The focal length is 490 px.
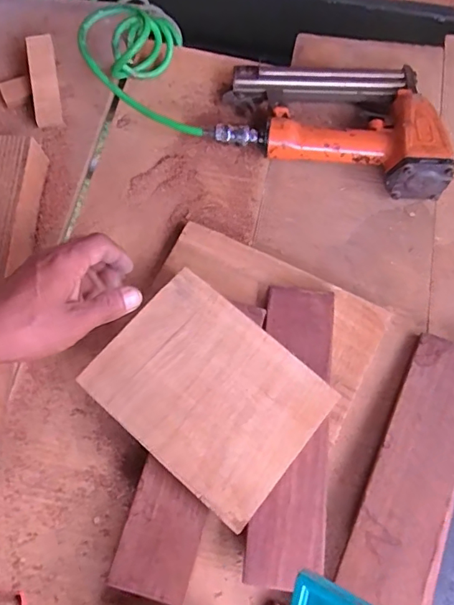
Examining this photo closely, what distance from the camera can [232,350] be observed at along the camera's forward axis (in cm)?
44.0

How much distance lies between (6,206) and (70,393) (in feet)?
0.64

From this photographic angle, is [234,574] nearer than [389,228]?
Yes

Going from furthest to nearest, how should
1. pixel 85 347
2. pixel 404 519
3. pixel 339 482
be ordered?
pixel 85 347 > pixel 339 482 > pixel 404 519

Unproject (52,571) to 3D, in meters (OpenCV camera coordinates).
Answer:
(-0.149, 0.229, 0.414)

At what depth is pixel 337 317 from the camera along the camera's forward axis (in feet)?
1.56

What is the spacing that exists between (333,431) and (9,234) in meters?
0.36

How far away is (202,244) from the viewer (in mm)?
503

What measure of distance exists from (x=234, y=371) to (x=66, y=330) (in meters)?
0.15

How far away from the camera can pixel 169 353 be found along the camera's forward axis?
1.450ft

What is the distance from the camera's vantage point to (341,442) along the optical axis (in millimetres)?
448

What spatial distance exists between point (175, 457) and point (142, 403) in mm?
54

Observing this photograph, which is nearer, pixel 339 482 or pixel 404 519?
pixel 404 519

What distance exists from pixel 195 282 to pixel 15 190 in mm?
207

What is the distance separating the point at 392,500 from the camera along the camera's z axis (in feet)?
1.33

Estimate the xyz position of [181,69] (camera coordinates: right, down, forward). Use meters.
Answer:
(-0.055, -0.282, 0.592)

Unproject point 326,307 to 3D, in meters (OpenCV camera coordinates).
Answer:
(0.095, 0.005, 0.467)

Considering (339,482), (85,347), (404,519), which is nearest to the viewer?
(404,519)

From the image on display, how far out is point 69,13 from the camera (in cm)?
63.8

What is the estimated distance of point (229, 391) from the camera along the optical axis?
429mm

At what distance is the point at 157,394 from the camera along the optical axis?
1.409ft

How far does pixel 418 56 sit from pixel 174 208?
35.7cm

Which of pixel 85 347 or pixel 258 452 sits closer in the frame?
pixel 258 452
